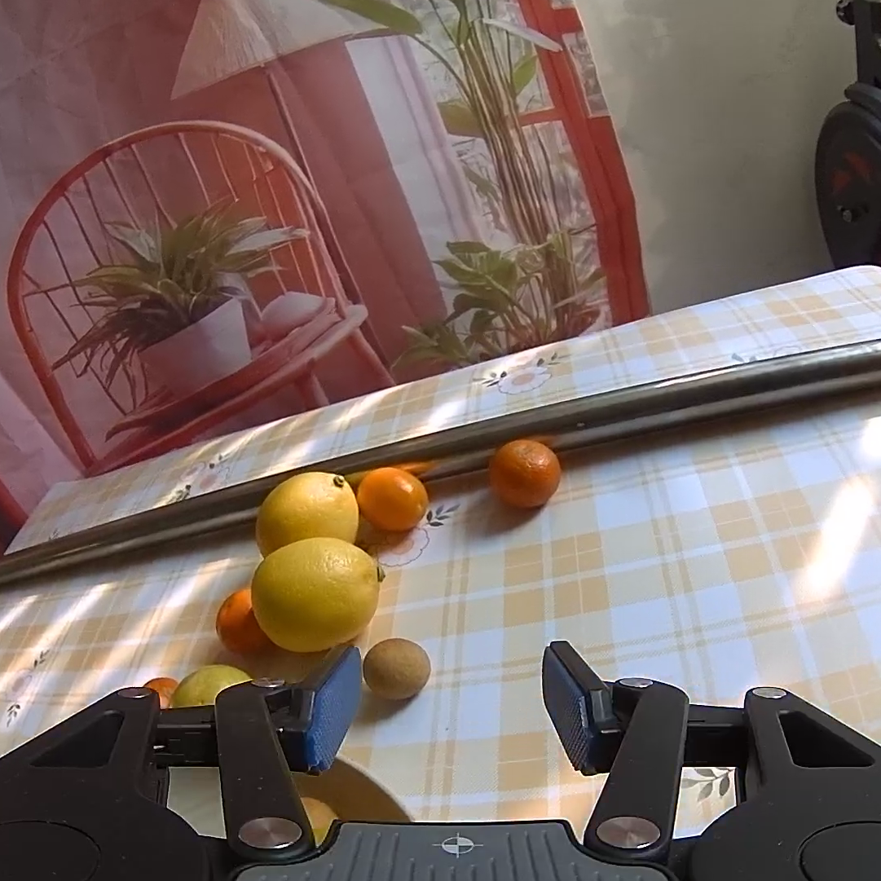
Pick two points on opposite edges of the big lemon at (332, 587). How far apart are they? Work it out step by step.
Real size ≈ 6.3 cm
Opposite edges: (256, 615), (379, 570)
Size in pixels = √((379 - 256)² + (615 - 570)²) = 131 px
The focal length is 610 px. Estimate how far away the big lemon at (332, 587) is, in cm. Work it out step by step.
Depth = focal length · real size / size in pixels = 610 · 6.3 / 131 = 29.3 cm
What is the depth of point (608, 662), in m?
0.239
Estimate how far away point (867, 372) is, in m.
0.282
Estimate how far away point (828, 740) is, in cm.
7.2
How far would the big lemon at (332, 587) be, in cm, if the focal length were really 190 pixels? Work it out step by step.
Depth = focal length · real size / size in pixels = 190 · 6.3 / 131 = 9.1 cm
